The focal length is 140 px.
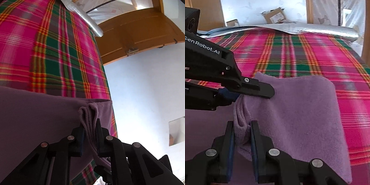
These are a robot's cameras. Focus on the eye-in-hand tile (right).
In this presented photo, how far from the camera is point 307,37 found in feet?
1.928

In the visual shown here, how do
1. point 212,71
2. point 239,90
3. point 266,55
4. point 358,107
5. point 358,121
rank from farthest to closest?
point 266,55, point 358,107, point 358,121, point 239,90, point 212,71

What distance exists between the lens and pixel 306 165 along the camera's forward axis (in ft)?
0.262

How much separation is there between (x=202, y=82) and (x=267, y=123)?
246 mm

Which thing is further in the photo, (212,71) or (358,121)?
(358,121)

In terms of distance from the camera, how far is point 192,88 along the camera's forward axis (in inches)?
5.54

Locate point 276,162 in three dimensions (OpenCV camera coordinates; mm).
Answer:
(1, 40, 75)

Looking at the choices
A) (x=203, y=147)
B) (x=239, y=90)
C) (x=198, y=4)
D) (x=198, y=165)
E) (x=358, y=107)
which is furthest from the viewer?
(x=198, y=4)

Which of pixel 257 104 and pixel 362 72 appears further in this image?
pixel 362 72

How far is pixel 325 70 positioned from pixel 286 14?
124.3 centimetres

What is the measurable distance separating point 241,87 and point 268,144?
6.9 centimetres

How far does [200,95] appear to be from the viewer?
0.145 meters

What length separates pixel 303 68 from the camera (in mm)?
354

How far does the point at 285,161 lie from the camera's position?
76 mm

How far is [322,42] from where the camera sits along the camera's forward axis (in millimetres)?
530

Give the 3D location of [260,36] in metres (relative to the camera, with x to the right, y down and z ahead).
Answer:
(-0.069, -0.261, 0.618)

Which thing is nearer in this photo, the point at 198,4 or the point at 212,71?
the point at 212,71

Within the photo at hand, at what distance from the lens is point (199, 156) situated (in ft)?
0.223

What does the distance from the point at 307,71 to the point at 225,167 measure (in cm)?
30.9

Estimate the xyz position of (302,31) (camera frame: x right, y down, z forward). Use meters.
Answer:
(0.131, -0.277, 0.611)

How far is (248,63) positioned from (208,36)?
0.502 meters

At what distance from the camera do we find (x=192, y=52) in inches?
3.29

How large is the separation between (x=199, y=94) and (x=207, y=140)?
75 millimetres
